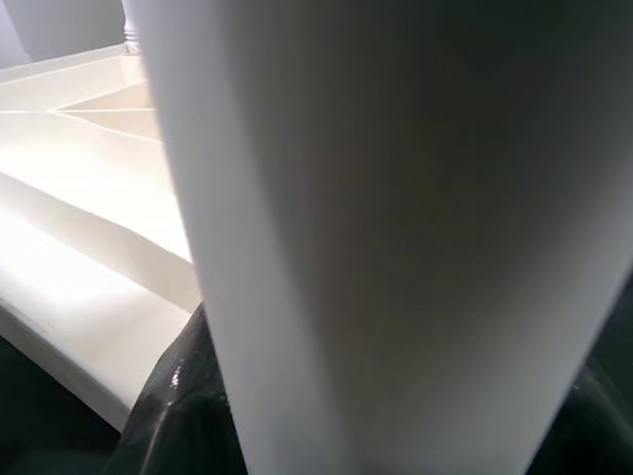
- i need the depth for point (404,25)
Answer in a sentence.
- In this image, the depth of point (404,25) is roughly 4.3 cm.
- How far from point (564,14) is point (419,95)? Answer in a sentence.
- The distance separating point (419,95) and point (564,14) is roughly 1.6 cm.
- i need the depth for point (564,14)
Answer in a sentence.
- The range from the camera to point (564,14) is 4.2 cm.
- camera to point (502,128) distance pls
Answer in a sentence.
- Point (502,128) is at a depth of 4.6 cm.
